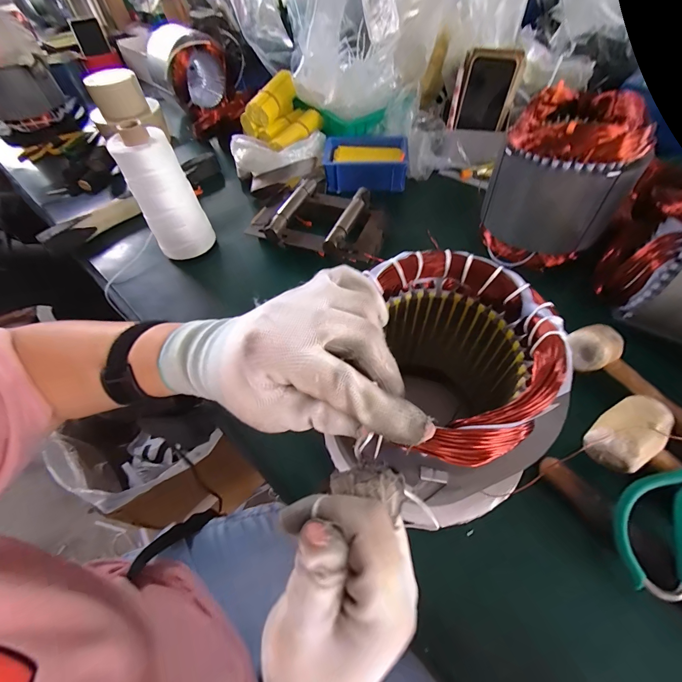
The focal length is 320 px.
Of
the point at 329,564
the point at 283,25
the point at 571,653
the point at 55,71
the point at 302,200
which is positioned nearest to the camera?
the point at 329,564

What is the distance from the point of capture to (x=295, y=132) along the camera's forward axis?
610 millimetres

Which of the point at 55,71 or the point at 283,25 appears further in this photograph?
the point at 55,71

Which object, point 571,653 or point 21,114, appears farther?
point 21,114

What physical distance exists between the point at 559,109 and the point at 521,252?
17.7 centimetres

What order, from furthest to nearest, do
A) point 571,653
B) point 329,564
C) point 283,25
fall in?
1. point 283,25
2. point 571,653
3. point 329,564

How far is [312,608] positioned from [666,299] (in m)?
0.407

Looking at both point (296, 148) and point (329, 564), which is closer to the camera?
point (329, 564)

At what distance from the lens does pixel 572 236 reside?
0.409m

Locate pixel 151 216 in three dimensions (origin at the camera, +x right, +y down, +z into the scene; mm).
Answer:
(-265, -174, 450)

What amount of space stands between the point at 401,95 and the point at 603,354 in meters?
0.534

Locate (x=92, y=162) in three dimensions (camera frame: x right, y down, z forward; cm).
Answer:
(-49.2, -35.3, 63.7)

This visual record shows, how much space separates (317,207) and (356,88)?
21.1 centimetres

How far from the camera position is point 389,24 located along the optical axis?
498mm

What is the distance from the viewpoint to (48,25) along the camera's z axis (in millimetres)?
1447

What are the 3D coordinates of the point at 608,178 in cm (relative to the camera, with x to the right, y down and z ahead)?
(28.6, -17.3, 34.4)

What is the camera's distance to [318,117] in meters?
0.628

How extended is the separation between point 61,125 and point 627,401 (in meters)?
1.195

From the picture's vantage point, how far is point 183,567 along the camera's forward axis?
40.1 centimetres

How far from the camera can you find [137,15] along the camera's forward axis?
1.207 m

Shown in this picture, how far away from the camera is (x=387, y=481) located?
168 millimetres

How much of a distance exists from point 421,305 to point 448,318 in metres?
0.025

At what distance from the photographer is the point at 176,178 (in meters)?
0.430
